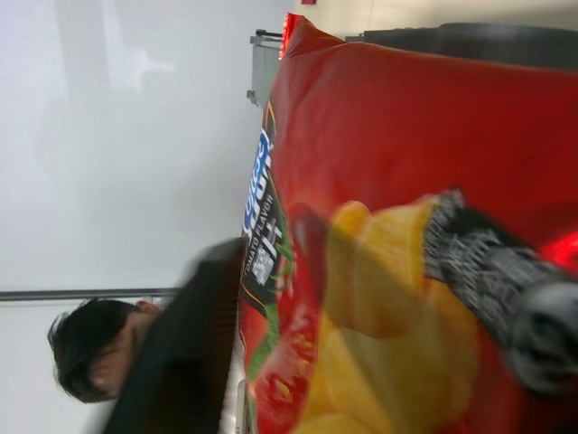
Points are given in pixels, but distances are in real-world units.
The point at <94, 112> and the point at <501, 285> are 94 centimeters apart.
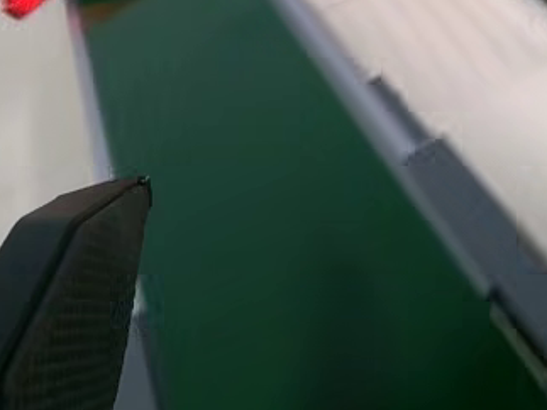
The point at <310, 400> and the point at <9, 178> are 30 centimeters apart.
